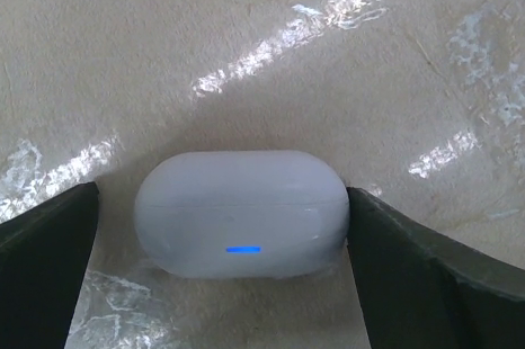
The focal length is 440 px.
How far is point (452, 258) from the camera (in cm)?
8.4
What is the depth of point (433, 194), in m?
0.15
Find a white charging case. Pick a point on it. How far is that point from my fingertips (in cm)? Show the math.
Where the fingertips would meet: at (219, 196), depth ≈ 14.8 cm
White charging case: at (255, 213), depth ≈ 12.5 cm
Ahead = object depth − fingertip depth = 12.5 − 14.8 = -2.3 cm
Right of the fingertips ≈ 1.1 cm
Down from the fingertips ≈ 0.1 cm
Straight-line distance = √(ahead² + right² + down²) = √((-2.3)² + 1.1² + 0.1²) = 2.6 cm
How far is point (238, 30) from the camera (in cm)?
15.0
